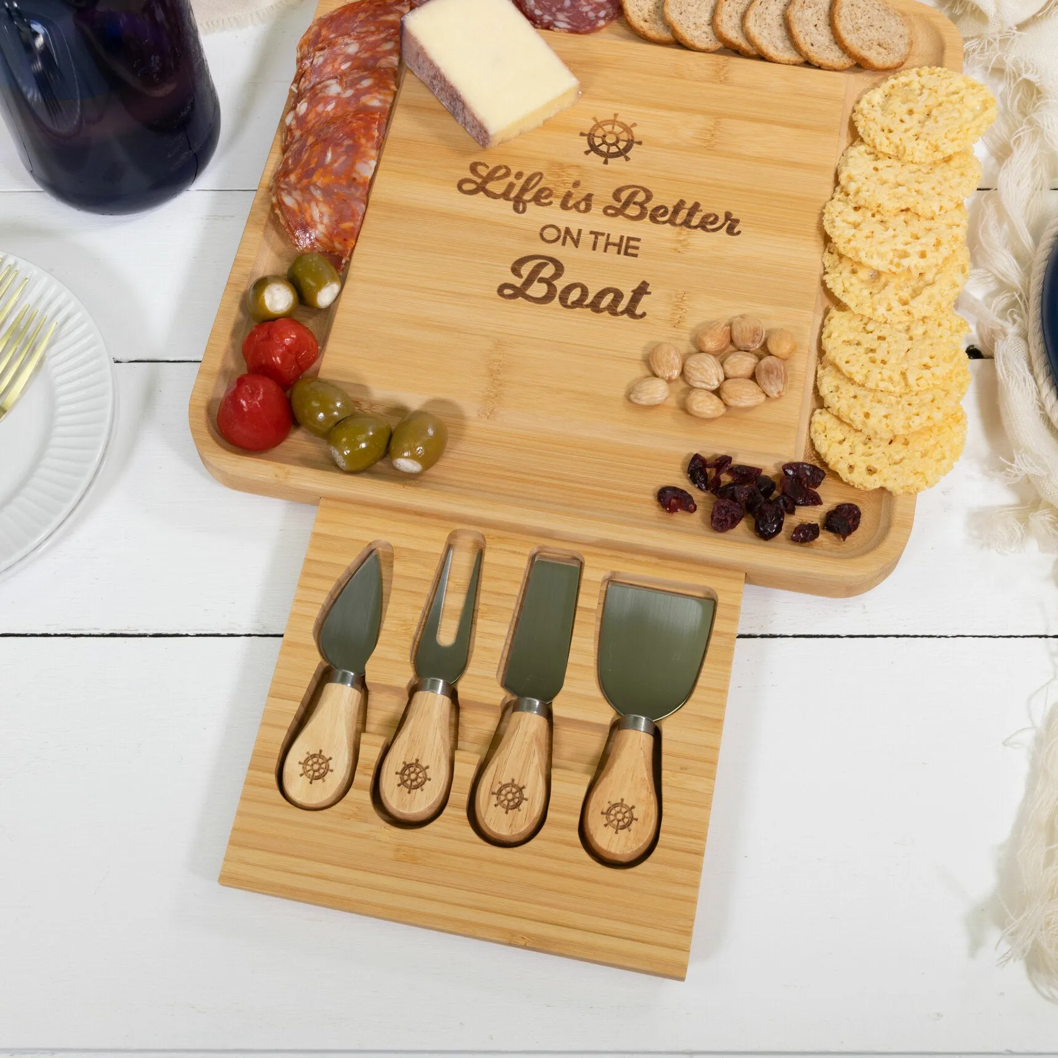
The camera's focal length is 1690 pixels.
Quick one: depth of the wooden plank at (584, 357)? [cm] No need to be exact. About 80 cm.
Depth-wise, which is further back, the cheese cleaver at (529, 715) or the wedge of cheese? The wedge of cheese.
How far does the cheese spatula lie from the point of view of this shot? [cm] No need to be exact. About 73 cm.
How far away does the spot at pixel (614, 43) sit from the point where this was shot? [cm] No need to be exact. About 87 cm.
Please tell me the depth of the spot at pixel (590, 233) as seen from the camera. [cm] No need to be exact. About 83 cm.
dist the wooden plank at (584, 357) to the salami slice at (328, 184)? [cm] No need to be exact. About 15 cm.
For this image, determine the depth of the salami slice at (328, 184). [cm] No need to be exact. About 82 cm.
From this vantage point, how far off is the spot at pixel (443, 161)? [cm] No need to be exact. About 84 cm.
